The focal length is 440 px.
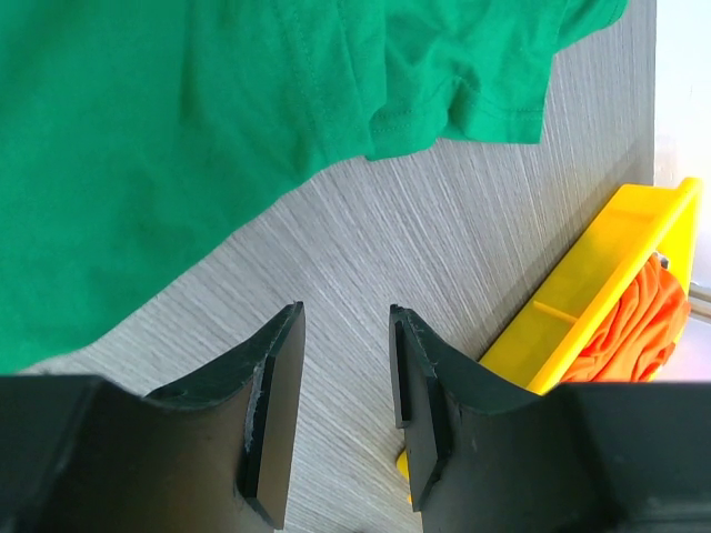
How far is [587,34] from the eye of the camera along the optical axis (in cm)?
29.4

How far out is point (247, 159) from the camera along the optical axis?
0.579 ft

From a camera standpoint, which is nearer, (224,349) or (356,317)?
(224,349)

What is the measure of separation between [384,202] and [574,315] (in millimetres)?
199

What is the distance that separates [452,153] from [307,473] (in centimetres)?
21.7

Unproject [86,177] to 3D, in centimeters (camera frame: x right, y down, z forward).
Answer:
(-9.4, -3.1, 14.9)

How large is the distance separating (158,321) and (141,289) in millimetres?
17

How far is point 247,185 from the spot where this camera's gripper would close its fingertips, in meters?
0.074

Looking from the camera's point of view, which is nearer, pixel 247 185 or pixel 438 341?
pixel 438 341

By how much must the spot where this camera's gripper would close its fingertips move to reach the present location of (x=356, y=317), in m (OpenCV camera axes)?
(0.002, 0.012, 0.105)

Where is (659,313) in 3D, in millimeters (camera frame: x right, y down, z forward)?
(266, 42, 379)

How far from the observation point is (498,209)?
12.15 inches

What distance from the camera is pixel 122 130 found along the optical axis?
5.97 inches

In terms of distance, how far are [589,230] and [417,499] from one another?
36.9 centimetres

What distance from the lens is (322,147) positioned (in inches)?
7.45

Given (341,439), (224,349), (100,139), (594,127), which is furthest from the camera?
(594,127)

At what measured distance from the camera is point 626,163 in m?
0.417

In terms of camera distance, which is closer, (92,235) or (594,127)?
(92,235)

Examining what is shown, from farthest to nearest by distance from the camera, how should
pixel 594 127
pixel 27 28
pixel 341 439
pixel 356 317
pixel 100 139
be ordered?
pixel 594 127 → pixel 341 439 → pixel 356 317 → pixel 100 139 → pixel 27 28

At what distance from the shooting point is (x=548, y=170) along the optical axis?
0.335 metres

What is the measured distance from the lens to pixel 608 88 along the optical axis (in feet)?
1.152

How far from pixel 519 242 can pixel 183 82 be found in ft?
0.883

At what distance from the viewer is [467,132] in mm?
238

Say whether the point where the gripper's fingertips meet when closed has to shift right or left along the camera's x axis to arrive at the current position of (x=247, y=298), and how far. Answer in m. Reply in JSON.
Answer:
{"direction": "left", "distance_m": 0.049}

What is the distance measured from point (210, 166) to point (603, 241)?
1.137 feet

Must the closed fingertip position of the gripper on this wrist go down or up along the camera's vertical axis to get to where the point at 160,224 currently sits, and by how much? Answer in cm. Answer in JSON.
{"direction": "up", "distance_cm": 3.4}

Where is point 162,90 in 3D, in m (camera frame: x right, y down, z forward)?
(-0.070, -0.063, 0.155)
